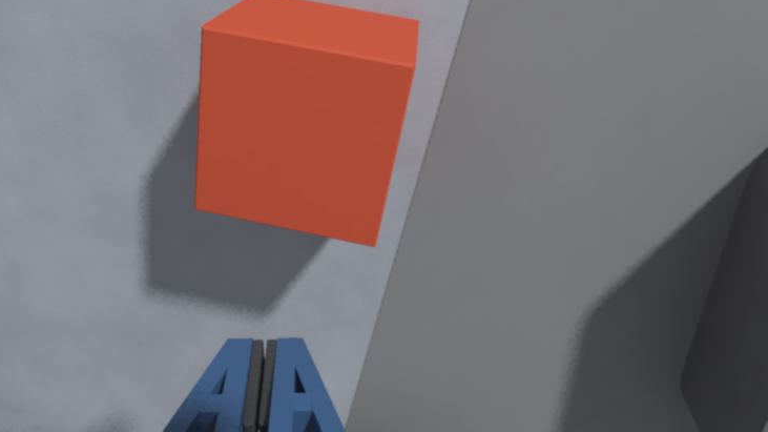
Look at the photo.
How should the TCP move, along its own three axes, to reach the block? Round it.
1 cm right, 2 cm up, 7 cm forward

How far off is the spot at pixel (100, 427) from the fingertips in each gripper direction? Round it.
12 cm left, 21 cm down, 15 cm forward

Moving forward 20 cm along where it's aimed, does the hand stay short of the spot at pixel (665, 190)? True or false?
false

I'm aiming for the spot at pixel (729, 151): left or right from here?
right

If the gripper moves 30 cm in the direction it points, is it still short of the spot at pixel (729, 151), or not? True or false?
false

Could you tell me how far to the left or right the spot at pixel (665, 190) is from the fingers? Round it.
14 cm right

